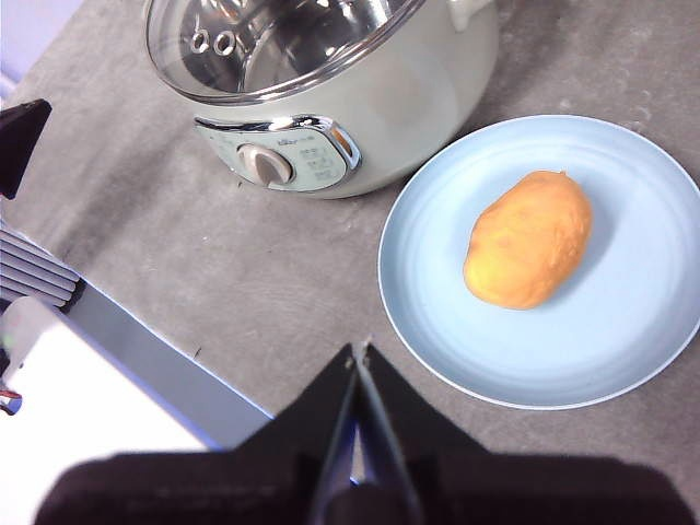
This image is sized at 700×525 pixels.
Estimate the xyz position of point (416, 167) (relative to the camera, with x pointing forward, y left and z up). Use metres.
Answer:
(0.370, -0.043, 0.070)

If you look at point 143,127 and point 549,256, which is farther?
point 143,127

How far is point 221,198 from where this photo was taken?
0.467 m

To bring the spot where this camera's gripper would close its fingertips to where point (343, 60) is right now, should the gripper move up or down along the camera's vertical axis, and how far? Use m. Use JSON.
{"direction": "up", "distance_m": 0.141}

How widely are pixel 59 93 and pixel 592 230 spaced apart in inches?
26.59

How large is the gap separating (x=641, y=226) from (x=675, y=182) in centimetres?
3.2

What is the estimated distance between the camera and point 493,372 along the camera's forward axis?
30.9 cm

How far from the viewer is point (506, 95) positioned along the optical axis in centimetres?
39.5

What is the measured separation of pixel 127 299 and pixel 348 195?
0.235m

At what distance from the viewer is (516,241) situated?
0.924 ft

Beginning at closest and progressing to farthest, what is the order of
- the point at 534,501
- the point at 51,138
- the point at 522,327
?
the point at 534,501 → the point at 522,327 → the point at 51,138

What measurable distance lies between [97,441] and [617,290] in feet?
1.333

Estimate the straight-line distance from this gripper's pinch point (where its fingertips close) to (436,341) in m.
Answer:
0.203

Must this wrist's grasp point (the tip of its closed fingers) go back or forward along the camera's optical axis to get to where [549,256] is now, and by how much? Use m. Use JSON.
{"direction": "forward", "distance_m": 0.144}

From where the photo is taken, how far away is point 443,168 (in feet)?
1.200

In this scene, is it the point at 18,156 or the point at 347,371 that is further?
the point at 18,156

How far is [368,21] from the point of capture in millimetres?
440

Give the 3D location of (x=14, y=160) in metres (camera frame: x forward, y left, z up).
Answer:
(0.387, 0.269, 0.079)

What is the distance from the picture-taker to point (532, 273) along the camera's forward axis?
27.8 centimetres

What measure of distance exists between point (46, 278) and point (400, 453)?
178.6cm

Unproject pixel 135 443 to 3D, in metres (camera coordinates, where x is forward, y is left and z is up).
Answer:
(0.391, 0.177, -0.144)

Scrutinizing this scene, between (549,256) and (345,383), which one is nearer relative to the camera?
(345,383)

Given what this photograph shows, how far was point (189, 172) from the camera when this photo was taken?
1.634ft

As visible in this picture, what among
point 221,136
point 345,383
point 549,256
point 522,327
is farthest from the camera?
point 221,136

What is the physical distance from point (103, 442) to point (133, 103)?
1.259 feet

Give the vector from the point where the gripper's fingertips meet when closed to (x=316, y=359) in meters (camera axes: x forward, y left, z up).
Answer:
(0.230, 0.031, -0.047)

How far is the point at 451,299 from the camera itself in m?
0.339
